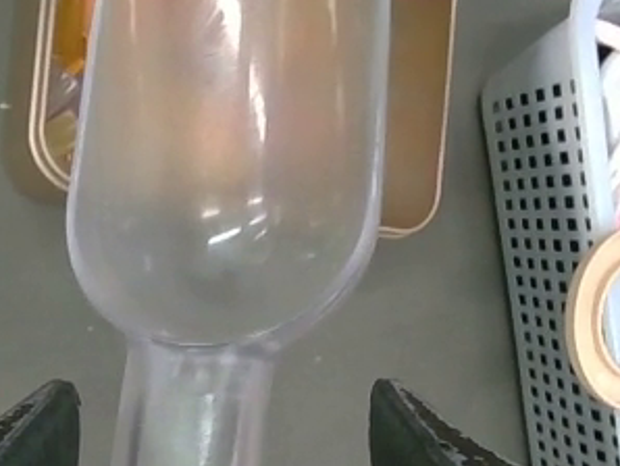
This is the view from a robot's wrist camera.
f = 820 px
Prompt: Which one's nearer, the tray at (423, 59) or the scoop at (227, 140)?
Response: scoop

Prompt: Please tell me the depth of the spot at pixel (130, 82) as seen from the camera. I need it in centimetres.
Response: 16.3

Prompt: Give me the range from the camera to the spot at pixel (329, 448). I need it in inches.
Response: 16.1

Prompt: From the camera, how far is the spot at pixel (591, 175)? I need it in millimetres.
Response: 363

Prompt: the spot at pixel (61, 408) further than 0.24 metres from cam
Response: Nope

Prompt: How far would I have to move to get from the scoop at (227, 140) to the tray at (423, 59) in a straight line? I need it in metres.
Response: 0.261

